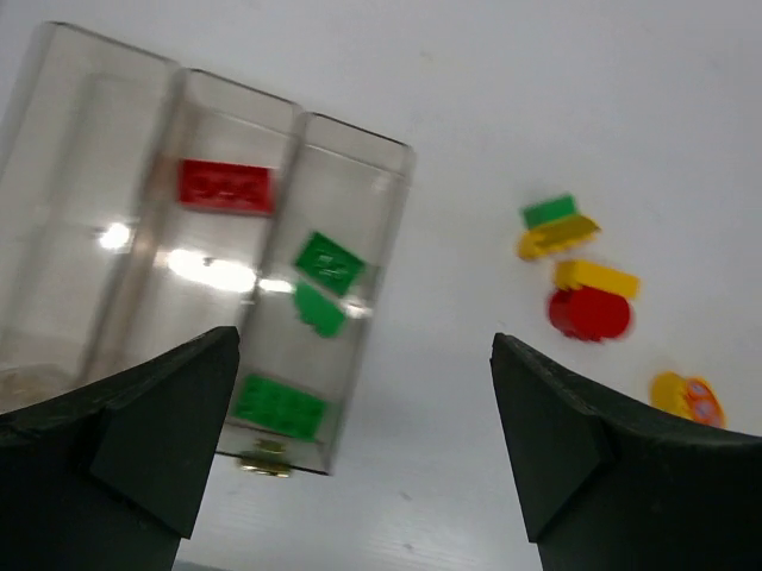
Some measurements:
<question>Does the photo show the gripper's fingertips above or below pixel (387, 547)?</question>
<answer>The gripper's fingertips appear above pixel (387, 547) in the photo.</answer>
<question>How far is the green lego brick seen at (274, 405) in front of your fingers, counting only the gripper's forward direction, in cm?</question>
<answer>Still 6.8 centimeters.</answer>
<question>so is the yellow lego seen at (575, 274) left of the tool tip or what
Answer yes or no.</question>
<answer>no</answer>
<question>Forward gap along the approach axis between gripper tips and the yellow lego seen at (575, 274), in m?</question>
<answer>Looks like 0.168 meters.</answer>
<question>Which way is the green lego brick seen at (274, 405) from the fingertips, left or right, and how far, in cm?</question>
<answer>Estimate: 7.2 centimeters to the left.</answer>
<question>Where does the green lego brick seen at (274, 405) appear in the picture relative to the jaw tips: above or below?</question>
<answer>In the picture, the green lego brick seen at (274, 405) is below the jaw tips.</answer>
